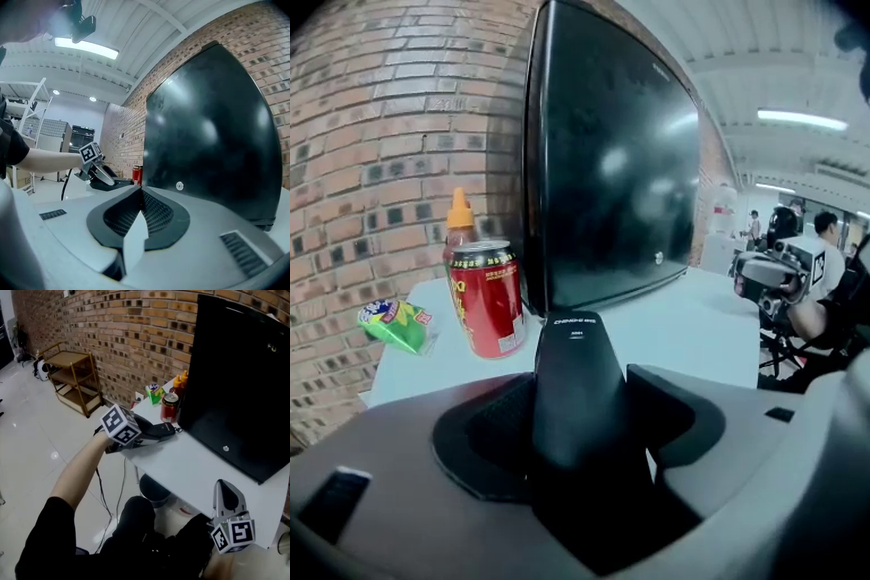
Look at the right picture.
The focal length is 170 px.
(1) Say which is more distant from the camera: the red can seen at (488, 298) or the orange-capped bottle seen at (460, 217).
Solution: The orange-capped bottle.
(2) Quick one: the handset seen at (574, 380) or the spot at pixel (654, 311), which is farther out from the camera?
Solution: The spot at pixel (654, 311).
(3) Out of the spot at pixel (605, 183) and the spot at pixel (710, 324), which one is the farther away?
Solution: The spot at pixel (710, 324).
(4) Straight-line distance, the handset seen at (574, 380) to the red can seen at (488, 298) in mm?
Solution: 102 mm.
